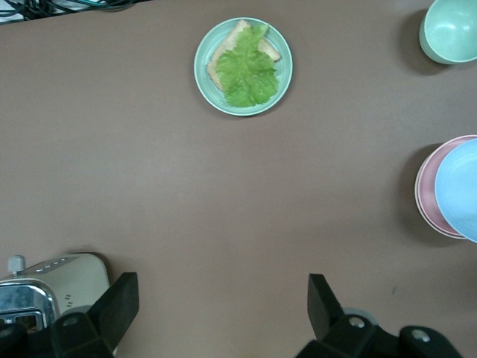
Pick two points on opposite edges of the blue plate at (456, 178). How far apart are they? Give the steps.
Actual size: about 16.6 cm
Edges: (456, 147), (456, 230)
Size in pixels = 230 - 147 = 83 px
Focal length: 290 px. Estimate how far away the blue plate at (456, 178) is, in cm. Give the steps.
Distance from the camera = focal length * actual size / size in pixels = 290 * 16.6 / 83 = 58.0 cm
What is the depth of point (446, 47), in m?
0.581
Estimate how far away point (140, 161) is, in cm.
62.3
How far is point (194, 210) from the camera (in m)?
0.619
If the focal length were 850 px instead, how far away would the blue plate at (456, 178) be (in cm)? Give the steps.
Distance from the camera = focal length * actual size / size in pixels = 850 * 16.6 / 83 = 170.0 cm
